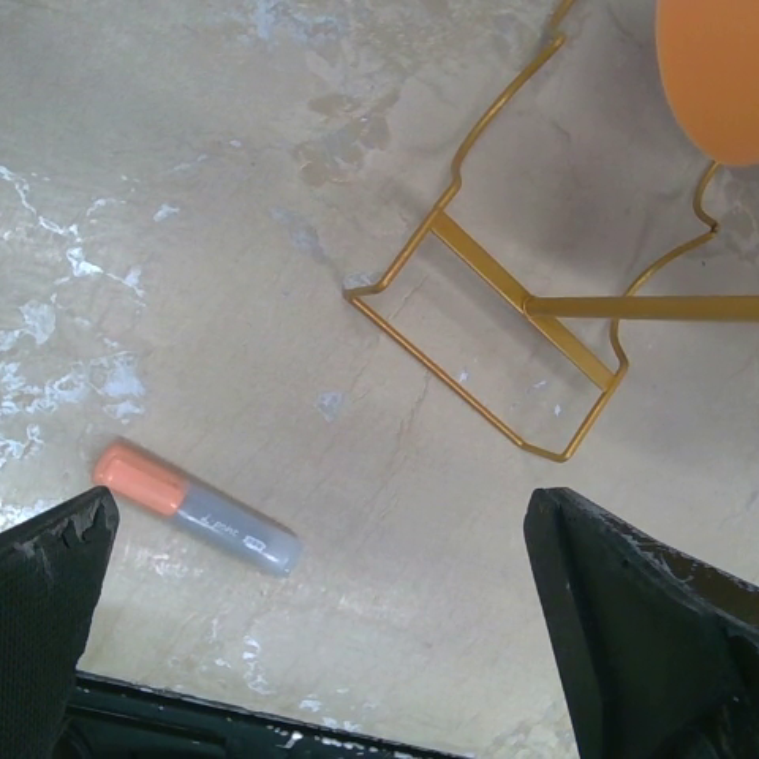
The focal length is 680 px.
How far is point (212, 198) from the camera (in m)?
0.352
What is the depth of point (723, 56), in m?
0.208
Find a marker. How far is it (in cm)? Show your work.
Pixel: (152, 483)
Edge pixels: (100, 457), (296, 559)
Apparent span = sqrt((296 - 100)**2 + (559 - 457)**2) = 221 px
Physical span ~ 11.8 cm
Distance from the camera = focal length * physical span / apparent span = 680 * 11.8 / 221 = 36.3 cm
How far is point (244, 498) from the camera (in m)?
0.373
